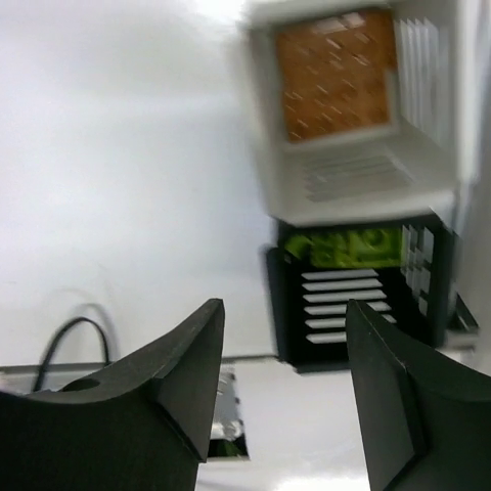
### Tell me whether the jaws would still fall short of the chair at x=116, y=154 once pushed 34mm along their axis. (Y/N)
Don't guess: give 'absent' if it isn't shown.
absent

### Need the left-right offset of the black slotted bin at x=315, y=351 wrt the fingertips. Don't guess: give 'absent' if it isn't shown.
16mm to the right.

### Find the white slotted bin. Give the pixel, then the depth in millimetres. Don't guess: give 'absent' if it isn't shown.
x=352, y=173, 204mm

